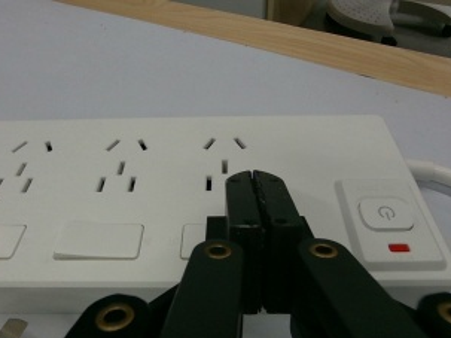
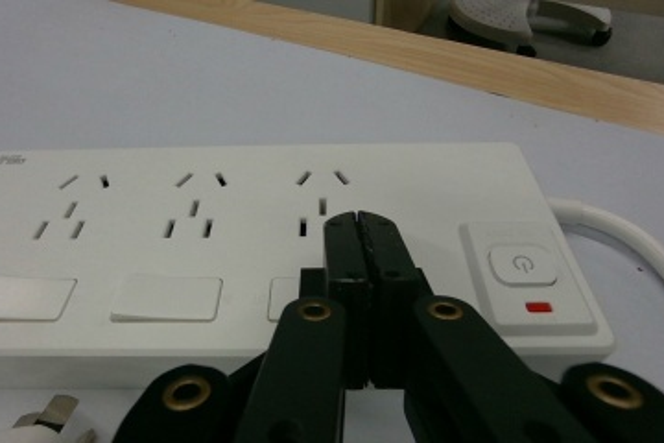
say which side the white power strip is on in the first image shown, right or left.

left

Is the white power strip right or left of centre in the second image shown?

left

